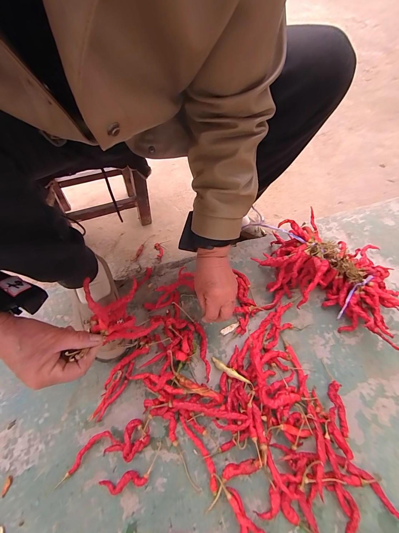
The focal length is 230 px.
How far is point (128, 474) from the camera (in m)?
0.319
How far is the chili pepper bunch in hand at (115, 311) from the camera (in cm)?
32.6
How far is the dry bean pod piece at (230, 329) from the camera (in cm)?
44.2
